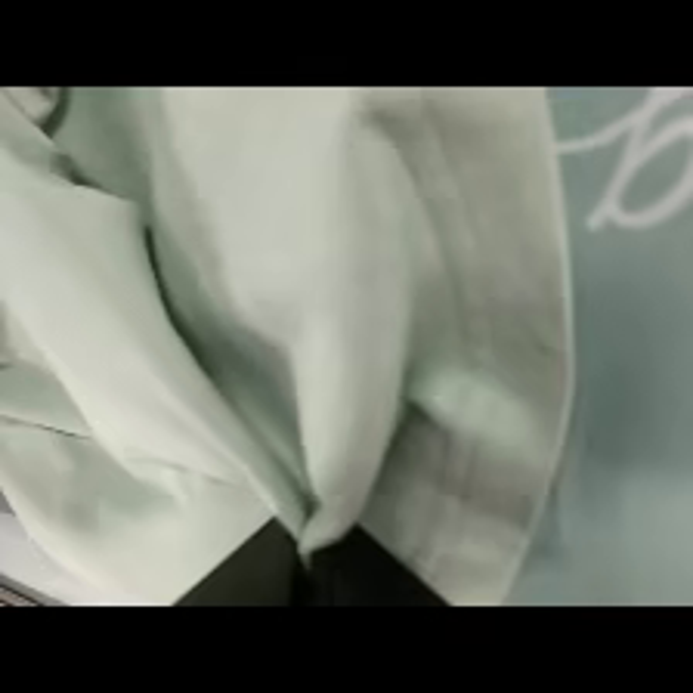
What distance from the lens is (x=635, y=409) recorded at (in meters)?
0.14

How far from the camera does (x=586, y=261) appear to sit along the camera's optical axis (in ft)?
0.43

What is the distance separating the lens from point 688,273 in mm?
120

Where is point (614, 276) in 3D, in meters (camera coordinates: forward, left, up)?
(0.128, -0.056, 0.020)

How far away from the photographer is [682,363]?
0.418 feet

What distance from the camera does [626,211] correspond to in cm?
12.2

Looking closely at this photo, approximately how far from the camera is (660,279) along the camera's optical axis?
12.4 centimetres

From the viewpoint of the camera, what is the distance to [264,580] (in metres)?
0.14

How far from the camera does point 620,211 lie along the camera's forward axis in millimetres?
123

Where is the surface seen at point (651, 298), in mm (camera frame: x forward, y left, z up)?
(126, -62, 15)

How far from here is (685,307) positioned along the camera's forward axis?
0.12 metres
